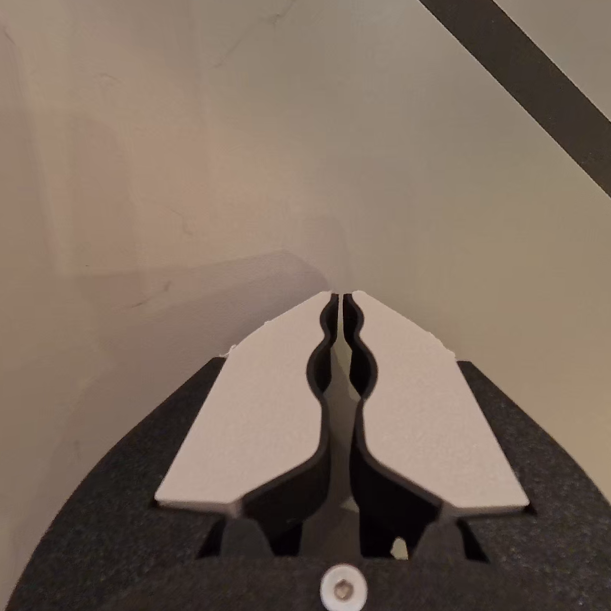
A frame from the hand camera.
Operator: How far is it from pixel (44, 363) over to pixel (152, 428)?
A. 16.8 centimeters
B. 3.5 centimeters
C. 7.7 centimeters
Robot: C
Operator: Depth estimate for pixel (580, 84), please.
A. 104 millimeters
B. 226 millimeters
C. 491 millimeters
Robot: B
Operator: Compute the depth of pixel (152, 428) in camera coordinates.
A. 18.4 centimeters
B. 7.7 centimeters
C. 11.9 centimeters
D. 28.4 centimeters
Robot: B
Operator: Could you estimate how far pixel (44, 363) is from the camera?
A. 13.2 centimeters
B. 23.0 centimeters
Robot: A
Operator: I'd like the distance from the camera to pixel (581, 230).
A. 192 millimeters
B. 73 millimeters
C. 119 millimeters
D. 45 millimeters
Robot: A
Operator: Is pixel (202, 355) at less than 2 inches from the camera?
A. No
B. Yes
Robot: A
